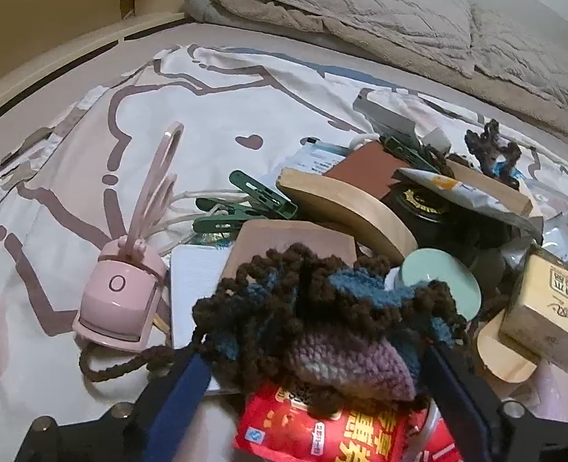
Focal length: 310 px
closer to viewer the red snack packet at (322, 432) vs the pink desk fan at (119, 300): The red snack packet
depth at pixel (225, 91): 33.7 centimeters
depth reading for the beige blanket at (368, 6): 62.0 centimeters
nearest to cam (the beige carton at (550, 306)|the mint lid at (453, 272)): The beige carton
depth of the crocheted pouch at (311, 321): 10.7 centimeters
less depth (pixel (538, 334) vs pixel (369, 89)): Pixel (538, 334)
